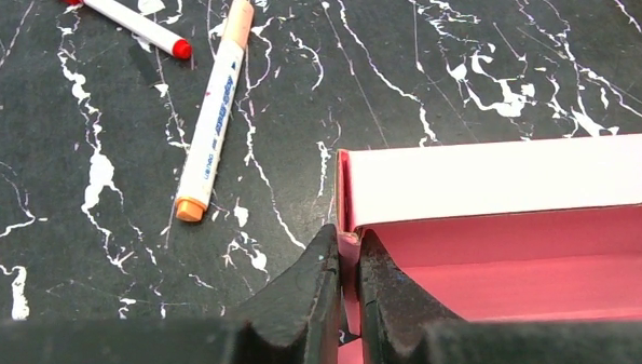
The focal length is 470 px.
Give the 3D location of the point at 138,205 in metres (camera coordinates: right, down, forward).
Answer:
(-0.077, 0.010, 0.205)

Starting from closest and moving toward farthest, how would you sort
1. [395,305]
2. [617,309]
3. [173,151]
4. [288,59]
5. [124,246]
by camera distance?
[395,305]
[617,309]
[124,246]
[173,151]
[288,59]

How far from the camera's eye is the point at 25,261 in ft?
0.65

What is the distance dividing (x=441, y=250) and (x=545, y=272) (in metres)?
0.05

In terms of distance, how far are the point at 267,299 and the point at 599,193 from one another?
0.08 meters

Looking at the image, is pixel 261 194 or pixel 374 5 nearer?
pixel 261 194

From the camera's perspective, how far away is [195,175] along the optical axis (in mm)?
198

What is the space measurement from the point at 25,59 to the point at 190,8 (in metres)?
0.09

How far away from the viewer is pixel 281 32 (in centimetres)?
24.6

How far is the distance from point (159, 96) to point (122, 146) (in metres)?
0.03

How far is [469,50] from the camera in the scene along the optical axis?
0.23 metres

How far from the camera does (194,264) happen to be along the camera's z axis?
19.1 centimetres

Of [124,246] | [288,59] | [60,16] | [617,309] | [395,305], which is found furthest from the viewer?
[60,16]

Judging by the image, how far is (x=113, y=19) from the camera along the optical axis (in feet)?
0.85

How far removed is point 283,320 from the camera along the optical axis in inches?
3.13

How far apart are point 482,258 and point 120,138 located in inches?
6.63

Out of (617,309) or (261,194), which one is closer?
(617,309)

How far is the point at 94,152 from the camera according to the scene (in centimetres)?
22.0

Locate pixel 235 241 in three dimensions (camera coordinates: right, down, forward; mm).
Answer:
(-34, 24, 193)

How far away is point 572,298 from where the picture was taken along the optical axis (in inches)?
6.57

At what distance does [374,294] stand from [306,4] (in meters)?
0.20

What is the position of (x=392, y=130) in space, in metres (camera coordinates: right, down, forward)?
(0.033, -0.024, 0.212)

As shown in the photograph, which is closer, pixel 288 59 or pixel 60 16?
pixel 288 59
